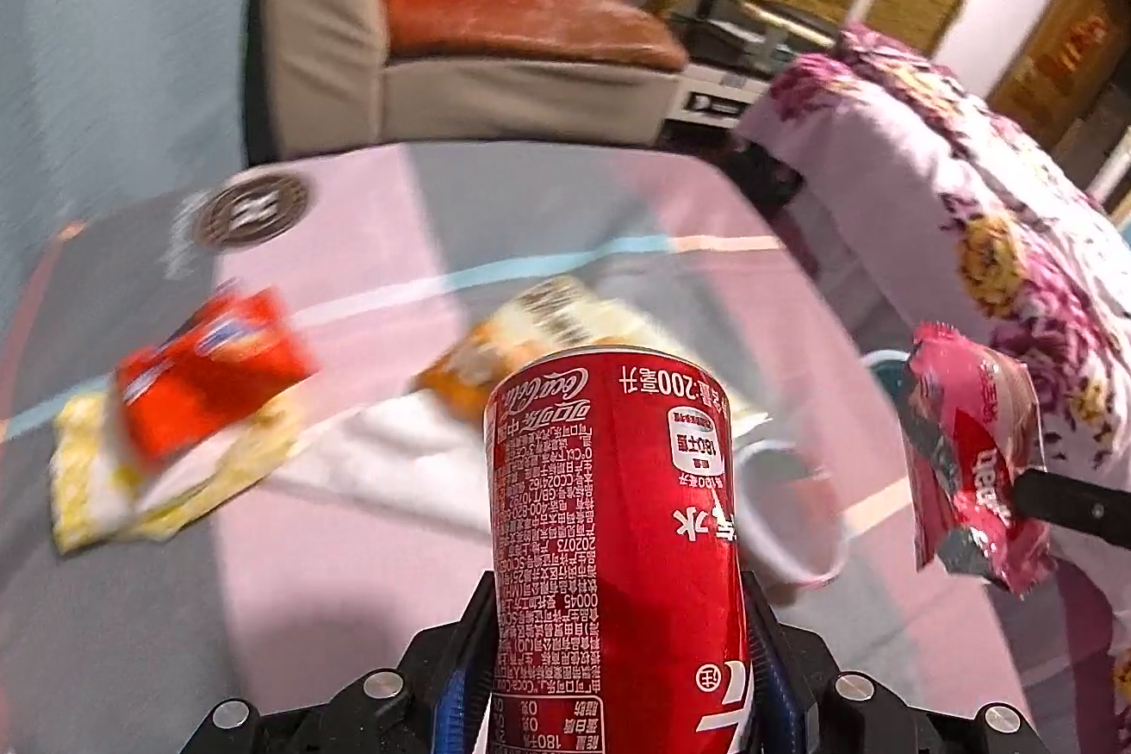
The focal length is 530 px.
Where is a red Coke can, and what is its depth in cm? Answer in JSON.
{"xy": [622, 744], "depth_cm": 7.3}
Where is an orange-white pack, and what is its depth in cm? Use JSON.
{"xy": [234, 355], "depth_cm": 15.8}
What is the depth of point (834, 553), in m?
0.23
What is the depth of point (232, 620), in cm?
16.1
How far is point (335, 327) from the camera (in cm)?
23.5
